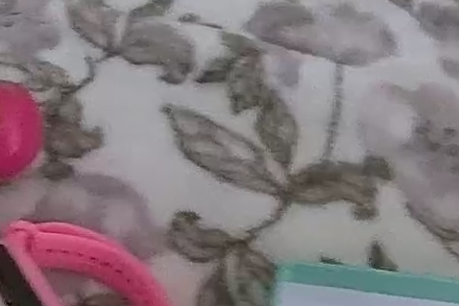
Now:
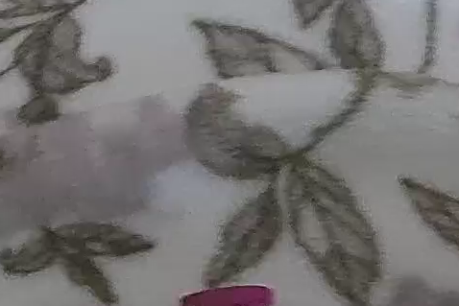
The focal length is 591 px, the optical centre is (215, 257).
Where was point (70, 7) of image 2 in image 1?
out of view
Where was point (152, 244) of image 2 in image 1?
out of view
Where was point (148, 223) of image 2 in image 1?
out of view
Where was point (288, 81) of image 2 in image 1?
out of view
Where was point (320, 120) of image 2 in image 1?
out of view
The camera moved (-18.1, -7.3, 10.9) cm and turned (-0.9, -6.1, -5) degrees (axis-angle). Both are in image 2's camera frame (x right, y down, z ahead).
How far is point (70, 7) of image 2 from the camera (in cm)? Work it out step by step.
In image 1: out of view, so can't triangulate
Estimated depth ≈ 17.2 cm
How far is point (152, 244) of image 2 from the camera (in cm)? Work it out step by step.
In image 1: out of view, so can't triangulate
Estimated depth ≈ 14.1 cm
